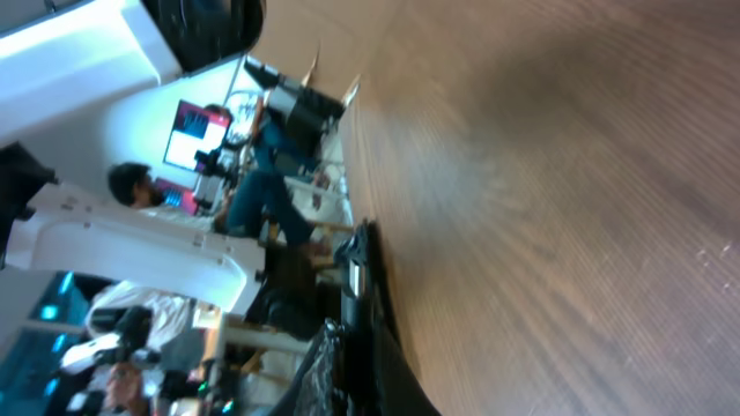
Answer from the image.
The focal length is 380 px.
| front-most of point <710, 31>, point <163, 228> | Point <710, 31> |
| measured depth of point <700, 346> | 197 millimetres |
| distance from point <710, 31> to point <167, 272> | 447 millimetres |
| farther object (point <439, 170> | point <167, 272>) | Point <439, 170> |
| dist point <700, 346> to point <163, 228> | 399 millimetres |
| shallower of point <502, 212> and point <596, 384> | Point <596, 384> |
